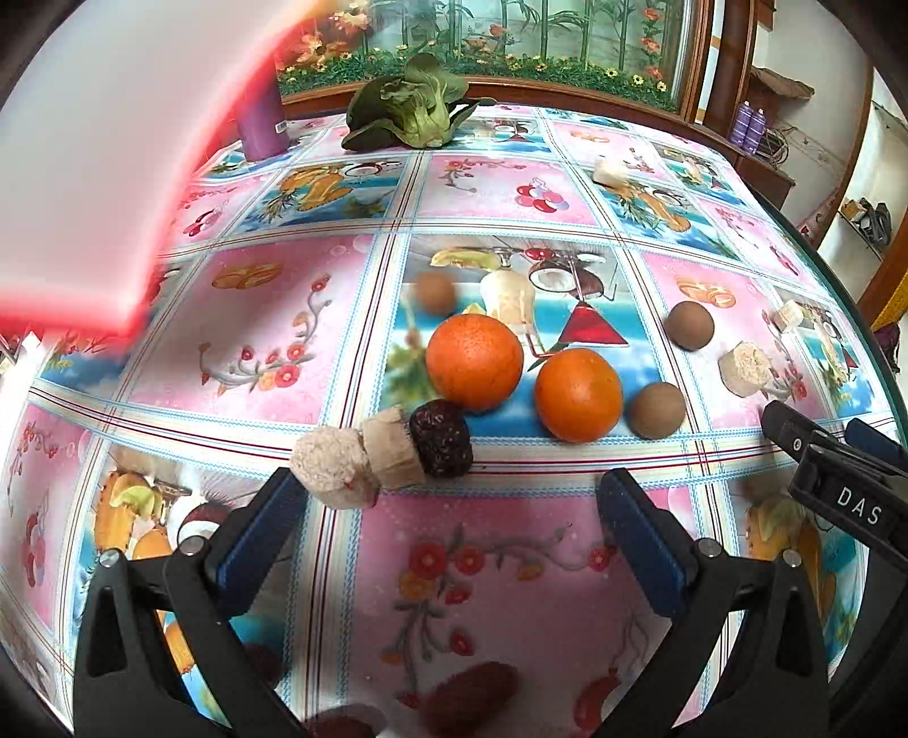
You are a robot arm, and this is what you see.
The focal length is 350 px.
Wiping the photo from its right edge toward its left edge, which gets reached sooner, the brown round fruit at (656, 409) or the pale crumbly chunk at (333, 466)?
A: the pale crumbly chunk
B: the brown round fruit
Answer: B
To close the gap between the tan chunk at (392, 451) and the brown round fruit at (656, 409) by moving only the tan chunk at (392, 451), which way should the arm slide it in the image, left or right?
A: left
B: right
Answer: B
